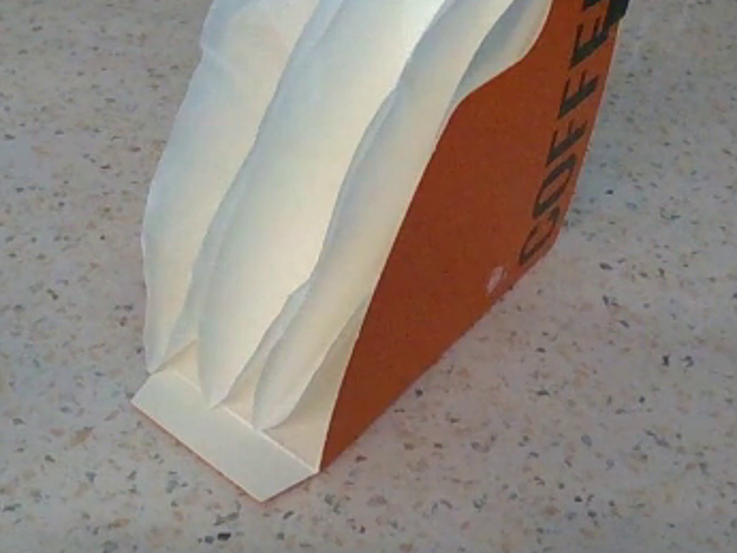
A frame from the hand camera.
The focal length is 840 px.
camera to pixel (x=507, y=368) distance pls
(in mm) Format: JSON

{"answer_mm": 226}

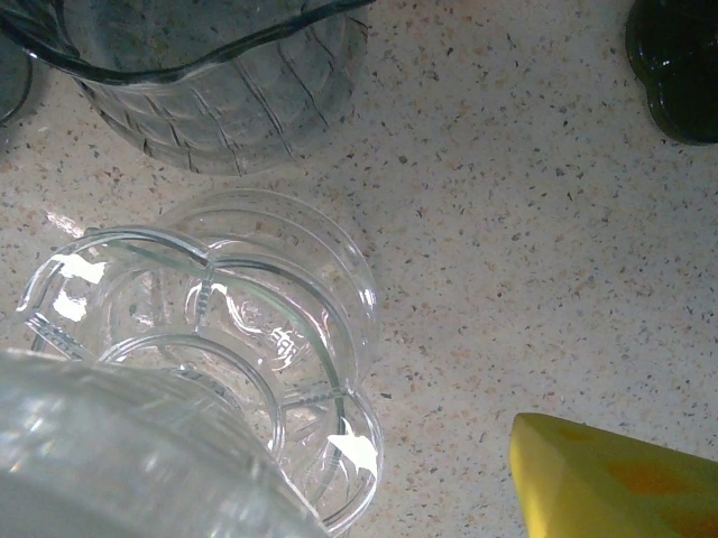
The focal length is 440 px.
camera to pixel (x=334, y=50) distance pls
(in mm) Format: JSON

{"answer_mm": 181}

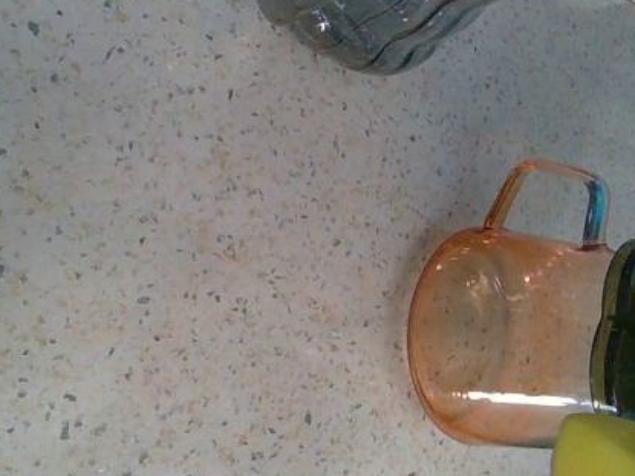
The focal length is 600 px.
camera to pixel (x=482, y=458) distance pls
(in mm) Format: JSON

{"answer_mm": 326}

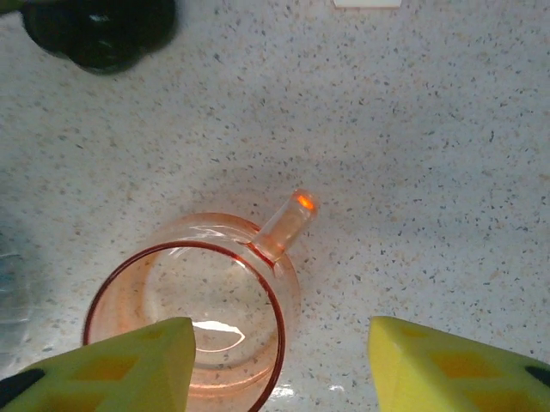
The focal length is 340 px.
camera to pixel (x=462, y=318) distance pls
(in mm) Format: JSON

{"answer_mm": 218}

